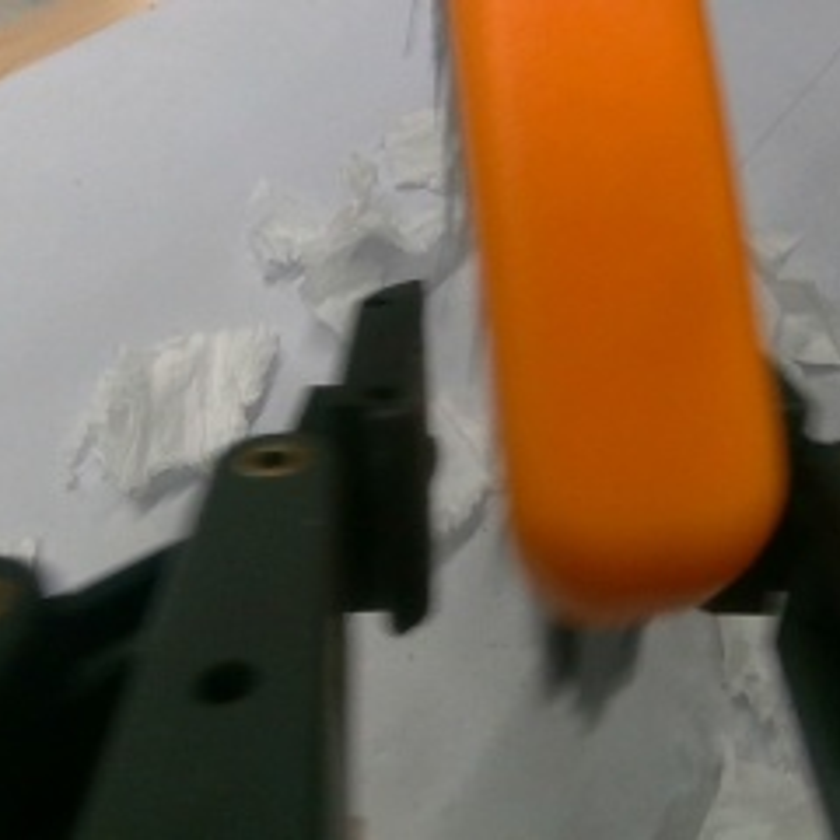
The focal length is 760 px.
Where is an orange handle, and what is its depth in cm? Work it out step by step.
Pixel: (638, 425)
Opposite edges: (493, 317), (746, 284)
Apparent span = √((746 - 493)² + (317 - 284)²) = 255 px
Actual span ≈ 2.7 cm
Distance = focal length · actual span / apparent span = 760 · 2.7 / 255 = 8.0 cm
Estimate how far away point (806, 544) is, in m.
0.08
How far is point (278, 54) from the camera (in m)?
0.34
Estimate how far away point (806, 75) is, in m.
0.30
